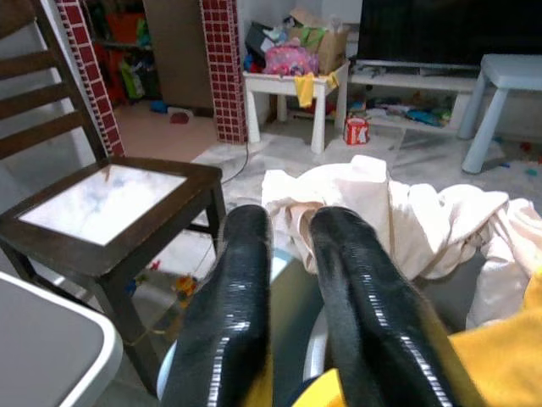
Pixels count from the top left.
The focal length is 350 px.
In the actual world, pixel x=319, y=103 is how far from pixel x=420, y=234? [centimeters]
Roughly 151.5 cm

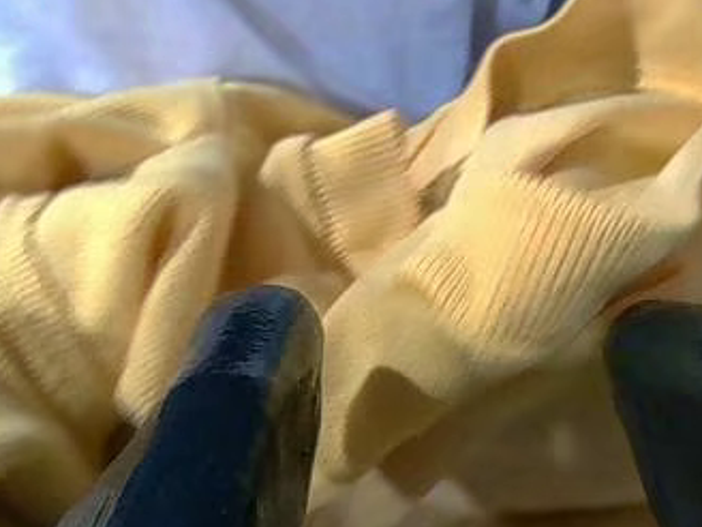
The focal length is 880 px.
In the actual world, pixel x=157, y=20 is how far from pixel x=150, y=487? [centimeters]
Roughly 16.1 cm

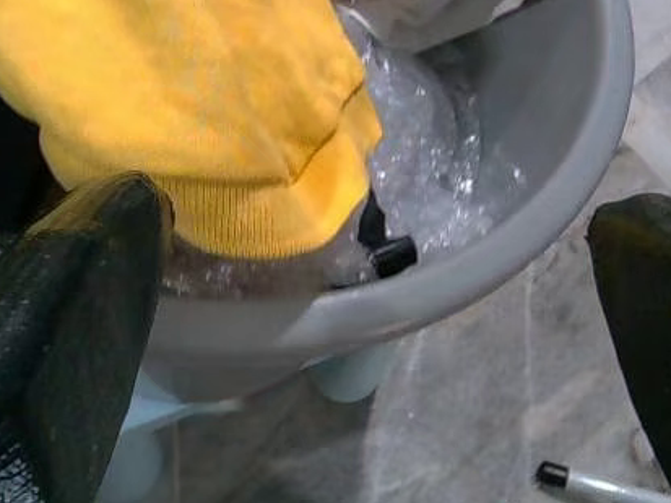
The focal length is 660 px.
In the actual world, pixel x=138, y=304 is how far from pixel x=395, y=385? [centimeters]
Roughly 73.0 cm

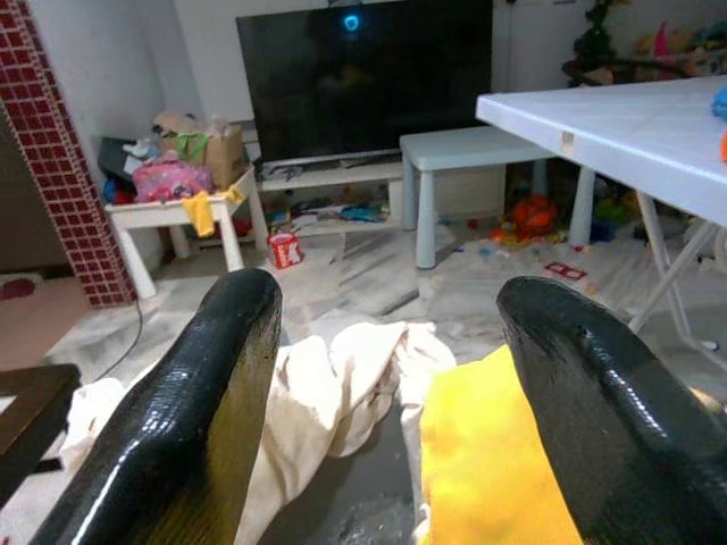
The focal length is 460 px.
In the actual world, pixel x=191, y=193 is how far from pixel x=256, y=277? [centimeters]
Roughly 176.5 cm

